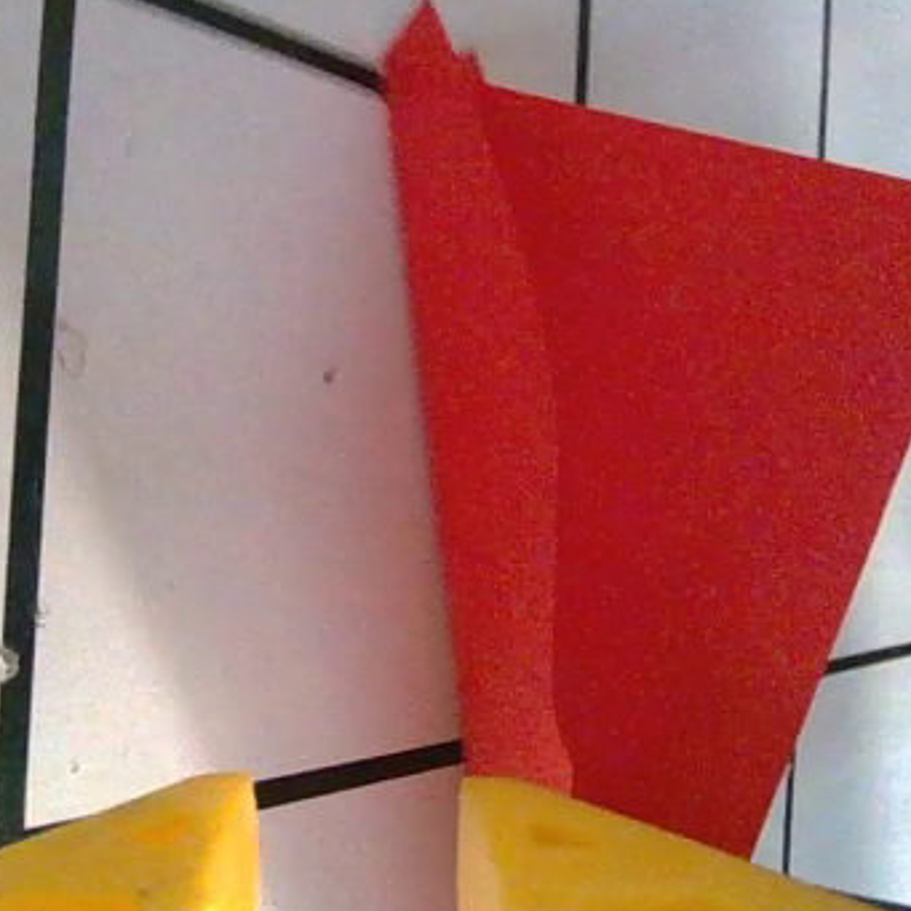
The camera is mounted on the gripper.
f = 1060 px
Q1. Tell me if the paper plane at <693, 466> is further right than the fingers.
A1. Yes

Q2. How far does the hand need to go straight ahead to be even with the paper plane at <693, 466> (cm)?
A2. 8.9 cm

